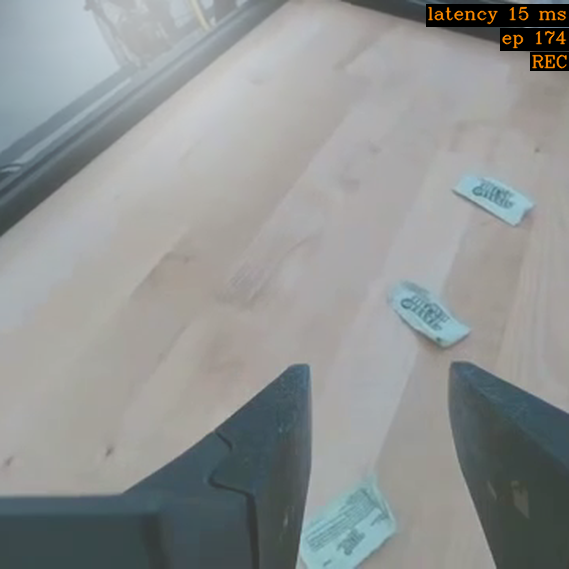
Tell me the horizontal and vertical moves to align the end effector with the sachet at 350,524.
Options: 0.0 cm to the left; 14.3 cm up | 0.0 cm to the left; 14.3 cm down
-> 0.0 cm to the left; 14.3 cm down
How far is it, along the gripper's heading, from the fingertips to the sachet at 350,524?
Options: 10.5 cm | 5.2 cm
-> 10.5 cm
